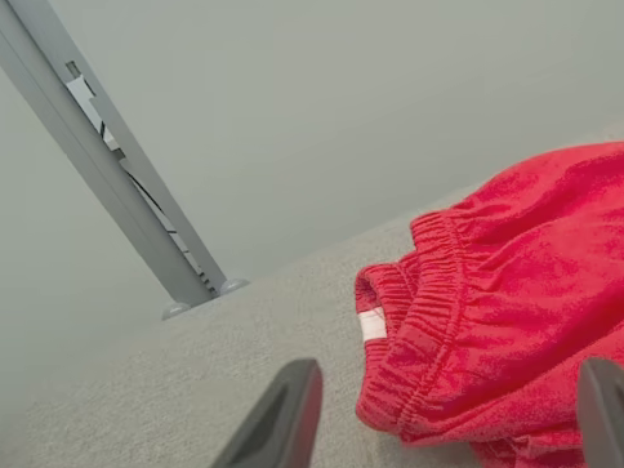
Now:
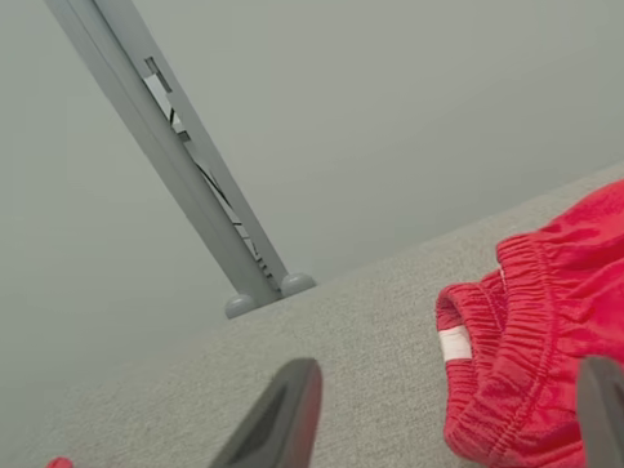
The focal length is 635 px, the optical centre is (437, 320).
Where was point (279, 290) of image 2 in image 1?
[215, 293]
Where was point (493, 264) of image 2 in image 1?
[411, 245]
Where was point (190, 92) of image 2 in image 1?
[116, 96]
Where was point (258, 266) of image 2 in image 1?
[195, 273]
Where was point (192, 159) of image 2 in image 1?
[122, 167]
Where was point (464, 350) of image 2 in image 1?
[382, 328]
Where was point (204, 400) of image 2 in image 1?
[126, 399]
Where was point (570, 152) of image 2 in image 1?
[505, 149]
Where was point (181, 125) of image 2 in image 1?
[109, 136]
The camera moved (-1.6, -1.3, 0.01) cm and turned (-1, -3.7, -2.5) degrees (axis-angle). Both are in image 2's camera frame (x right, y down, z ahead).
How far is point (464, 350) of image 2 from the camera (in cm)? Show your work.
In image 1: (382, 328)
Lens distortion: small
Corrected for the turn = (382, 328) rotated by (1, 3.7, 2.5) degrees = (423, 315)
Parallax in x = 423 - 464 = -41 px
Pixels from centre = 423 - 437 = -14 px
Depth = (focal length * move right - pixels from centre * move ahead) / parallax = (635 * (-1.6) - (-14) * 0.01) / (-41) = (-1016 - (-0.14)) / (-41) = -1015.86 / (-41) = 24.8 cm
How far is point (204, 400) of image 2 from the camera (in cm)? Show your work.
In image 1: (126, 399)
Lens distortion: small
Corrected for the turn = (126, 399) rotated by (1, 3.7, 2.5) degrees = (173, 373)
Parallax in x = 173 - 204 = -31 px
Pixels from centre = 173 - 437 = -264 px
Depth = (focal length * move right - pixels from centre * move ahead) / parallax = (635 * (-1.6) - (-264) * 0.01) / (-31) = (-1016 - (-2.64)) / (-31) = -1013.36 / (-31) = 32.7 cm
